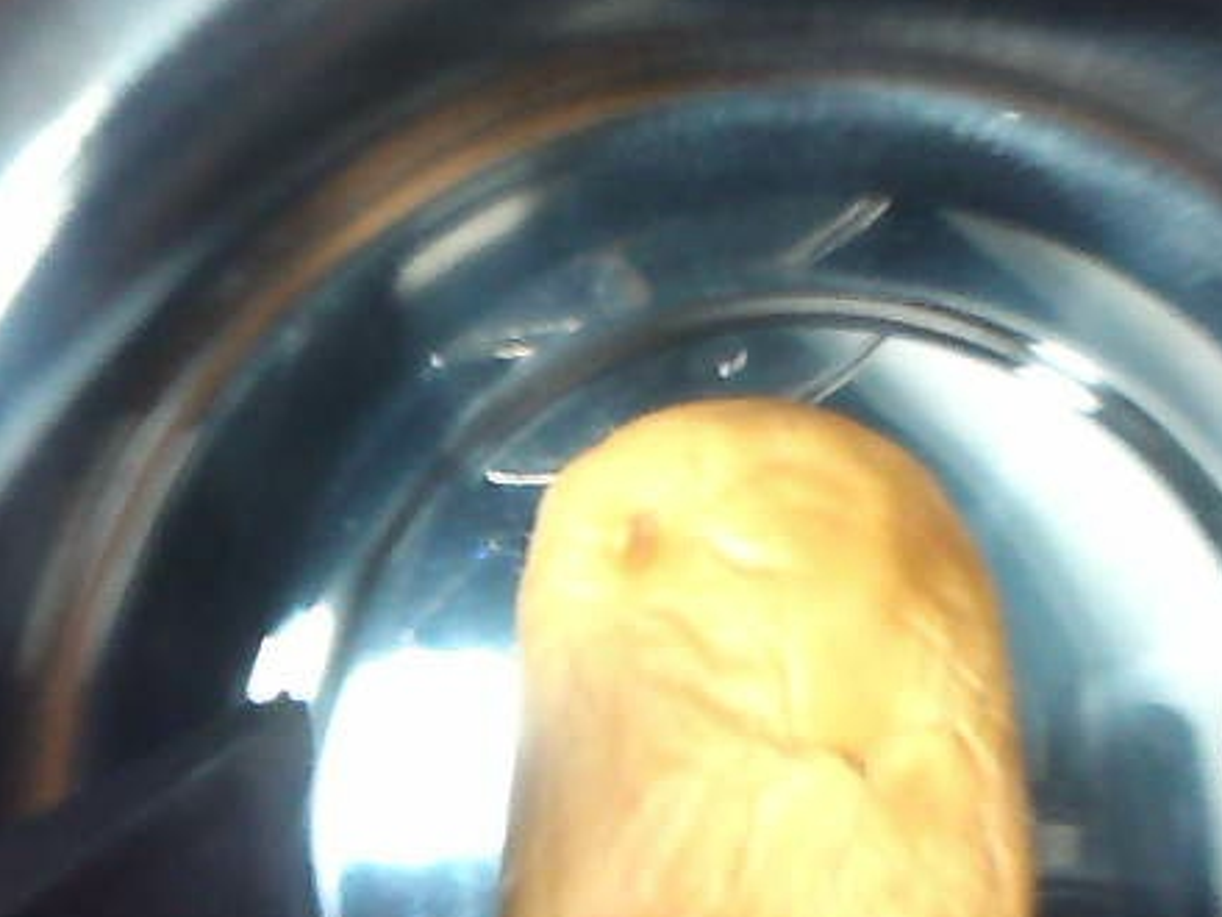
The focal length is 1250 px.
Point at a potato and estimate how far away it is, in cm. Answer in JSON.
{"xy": [776, 885], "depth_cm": 10.0}
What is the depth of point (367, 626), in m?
0.16
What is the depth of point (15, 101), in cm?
11.1
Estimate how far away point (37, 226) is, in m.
0.12
